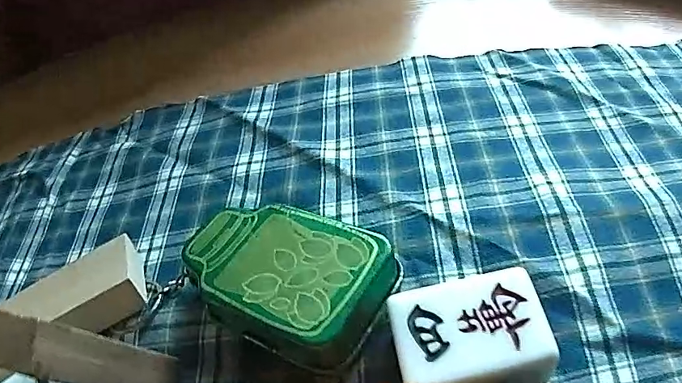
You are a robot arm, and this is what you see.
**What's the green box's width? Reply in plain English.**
About 0.041 m across.

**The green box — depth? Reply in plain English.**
Approximately 0.134 m.

